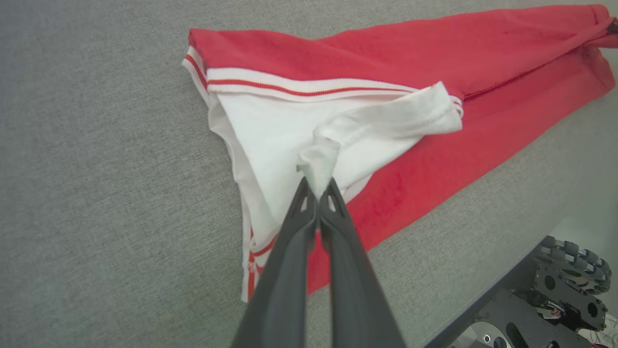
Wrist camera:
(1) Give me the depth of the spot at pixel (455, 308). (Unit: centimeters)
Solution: 17.0
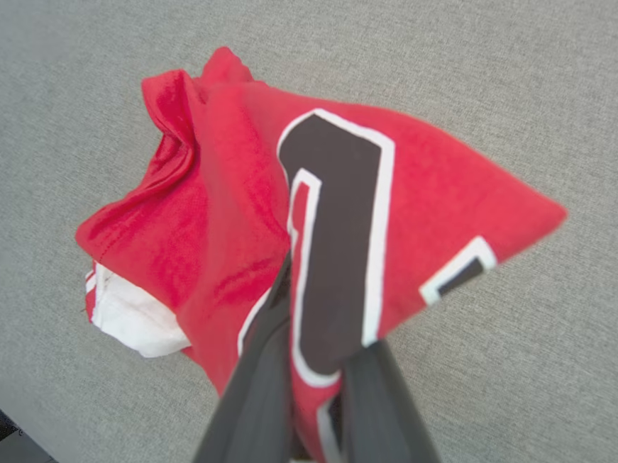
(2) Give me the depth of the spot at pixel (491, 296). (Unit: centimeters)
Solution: 18.7
